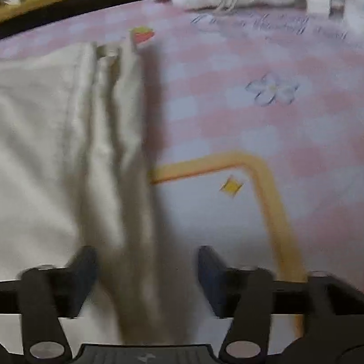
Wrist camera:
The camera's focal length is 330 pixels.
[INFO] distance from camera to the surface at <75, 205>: 8.3 in
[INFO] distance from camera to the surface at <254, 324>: 2.7 in
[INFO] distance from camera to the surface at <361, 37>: 11.9 in
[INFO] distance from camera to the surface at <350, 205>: 7.7 in
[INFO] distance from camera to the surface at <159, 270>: 7.4 in
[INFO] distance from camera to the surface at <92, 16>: 16.0 in
